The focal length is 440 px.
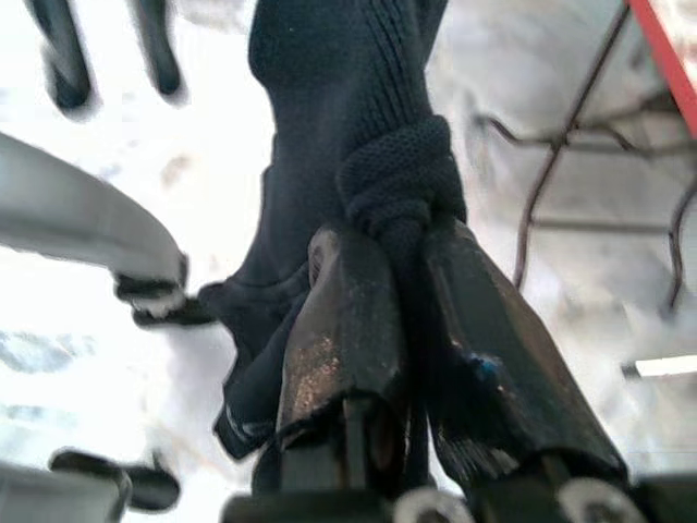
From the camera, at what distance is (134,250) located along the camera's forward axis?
0.490m

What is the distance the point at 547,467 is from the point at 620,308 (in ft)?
4.164

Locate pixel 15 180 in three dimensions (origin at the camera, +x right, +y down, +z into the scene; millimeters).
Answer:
(-262, -59, 345)

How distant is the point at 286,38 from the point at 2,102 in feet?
4.367

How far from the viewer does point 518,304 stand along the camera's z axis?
6.7cm

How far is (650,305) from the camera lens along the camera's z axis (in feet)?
3.785

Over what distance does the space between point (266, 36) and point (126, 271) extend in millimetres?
471

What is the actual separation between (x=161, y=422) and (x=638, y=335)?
113.2 centimetres

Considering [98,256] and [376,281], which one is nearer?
[376,281]

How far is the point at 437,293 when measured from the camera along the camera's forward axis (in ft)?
0.217

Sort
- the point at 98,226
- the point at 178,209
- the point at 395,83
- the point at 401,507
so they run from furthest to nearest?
the point at 178,209, the point at 98,226, the point at 395,83, the point at 401,507

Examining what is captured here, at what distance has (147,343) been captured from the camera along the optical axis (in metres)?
0.908

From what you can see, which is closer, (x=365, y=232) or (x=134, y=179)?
(x=365, y=232)

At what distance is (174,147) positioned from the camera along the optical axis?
1117 millimetres

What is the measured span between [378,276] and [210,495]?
90.3 centimetres

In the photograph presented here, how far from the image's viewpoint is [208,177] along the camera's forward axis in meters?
1.099

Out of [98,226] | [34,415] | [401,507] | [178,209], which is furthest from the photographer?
[178,209]

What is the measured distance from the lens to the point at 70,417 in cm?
83.3

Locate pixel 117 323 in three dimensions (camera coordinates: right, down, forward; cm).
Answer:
(-48.4, 14.1, 91.6)

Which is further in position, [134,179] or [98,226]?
[134,179]

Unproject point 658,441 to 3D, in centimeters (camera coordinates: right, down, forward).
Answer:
(69.9, 42.0, 98.8)

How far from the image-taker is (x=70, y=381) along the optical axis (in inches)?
33.81

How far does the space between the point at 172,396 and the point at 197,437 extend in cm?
9.6
